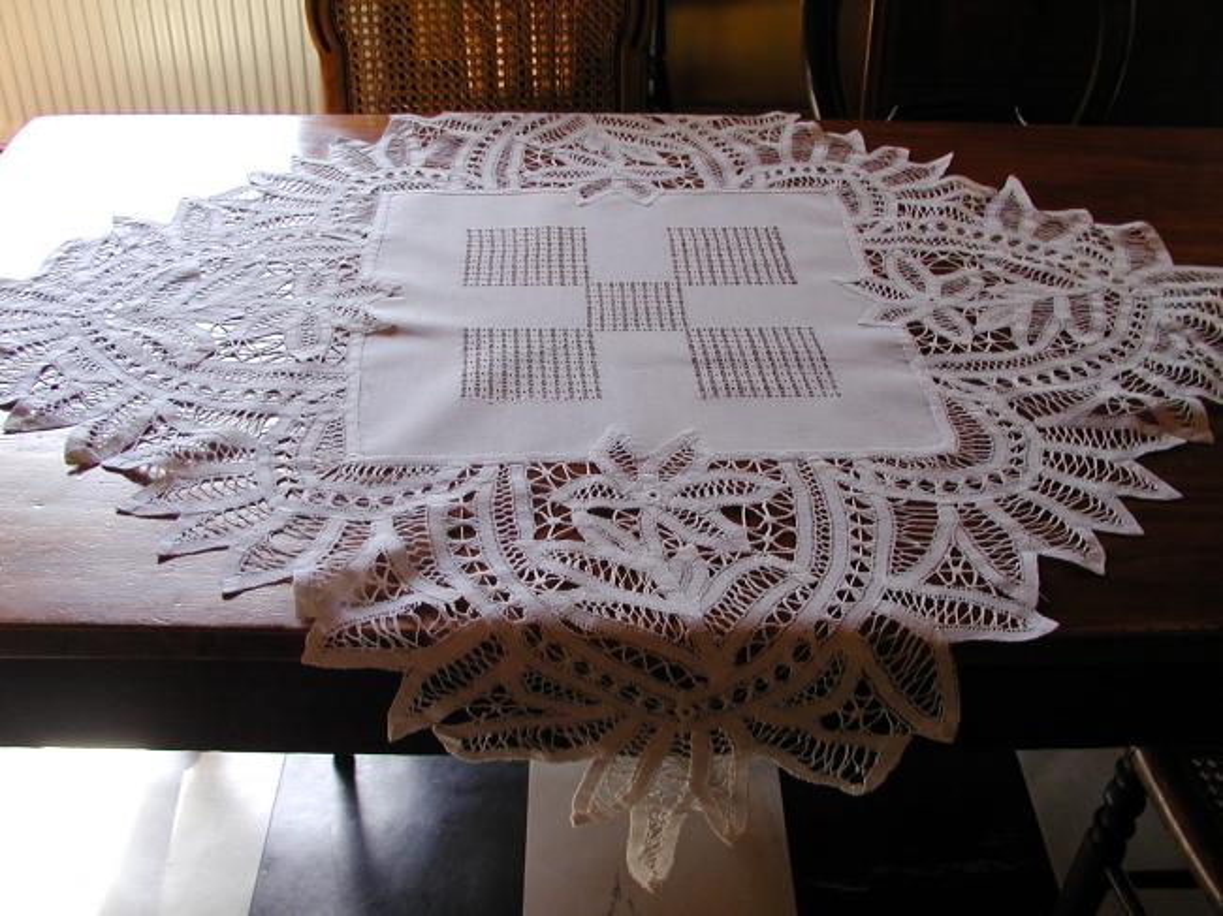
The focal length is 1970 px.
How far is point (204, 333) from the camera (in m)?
1.44
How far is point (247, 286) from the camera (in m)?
1.49
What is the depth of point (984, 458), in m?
1.33
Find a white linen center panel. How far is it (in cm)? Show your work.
Location: (627, 328)
Opposite edges: (379, 311), (904, 350)
Size in pixels = √((904 - 379)² + (350 - 311)²) = 526 px
Actual size ≈ 39.0 cm
Depth = focal length · actual size / size in pixels = 1970 · 39.0 / 526 = 146.1 cm
